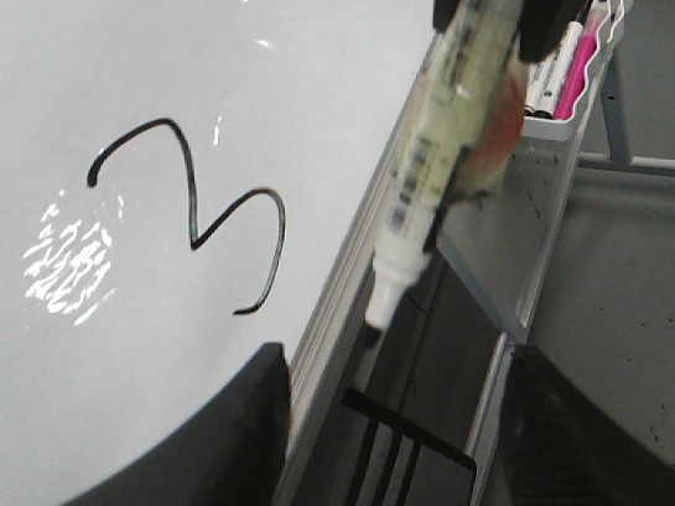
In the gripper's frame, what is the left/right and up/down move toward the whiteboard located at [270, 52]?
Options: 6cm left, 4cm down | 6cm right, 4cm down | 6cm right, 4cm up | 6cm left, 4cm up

6cm left, 4cm up

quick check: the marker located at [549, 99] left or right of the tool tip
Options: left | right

right

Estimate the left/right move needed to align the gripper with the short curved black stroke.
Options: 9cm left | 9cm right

9cm left

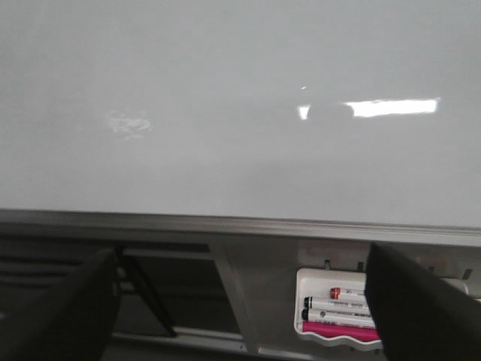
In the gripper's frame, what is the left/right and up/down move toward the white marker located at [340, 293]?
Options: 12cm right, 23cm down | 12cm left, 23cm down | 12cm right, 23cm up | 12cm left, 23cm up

12cm right, 23cm down

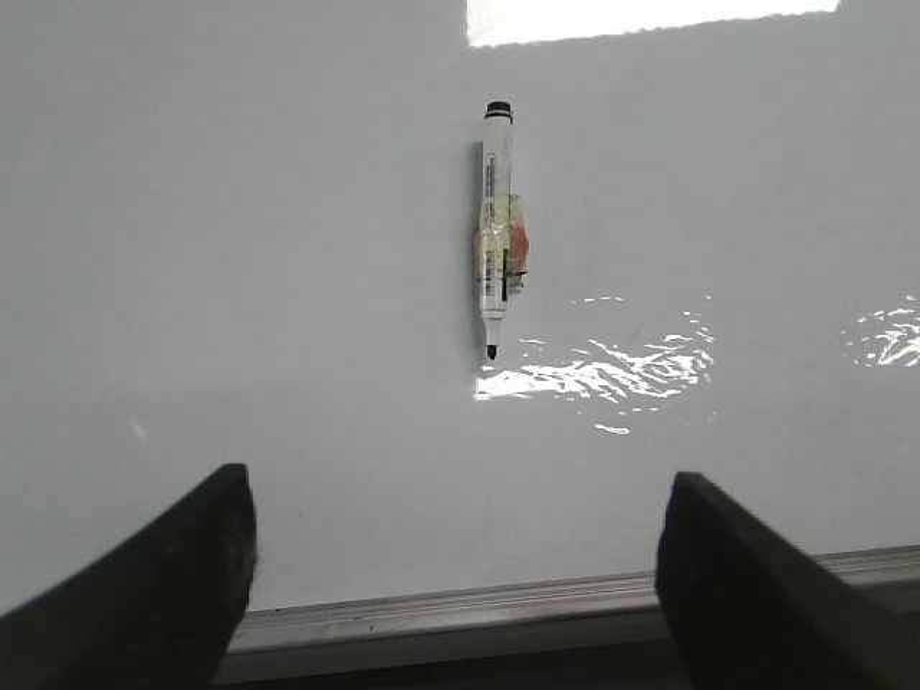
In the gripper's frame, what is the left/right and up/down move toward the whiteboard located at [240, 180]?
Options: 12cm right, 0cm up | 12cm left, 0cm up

12cm left, 0cm up

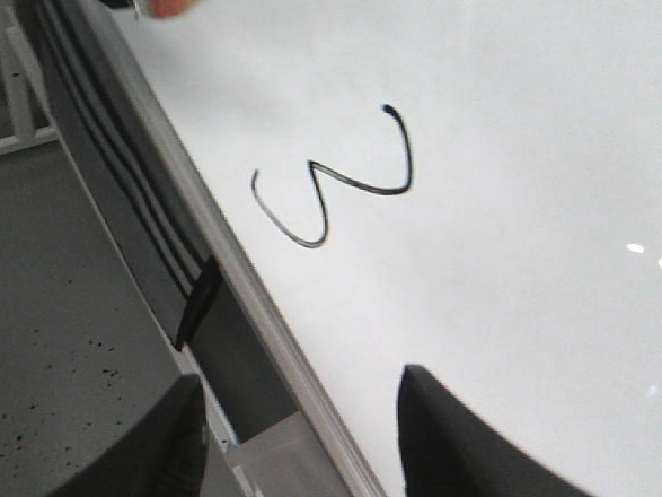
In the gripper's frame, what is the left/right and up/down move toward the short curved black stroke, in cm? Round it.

1cm right, 1cm up

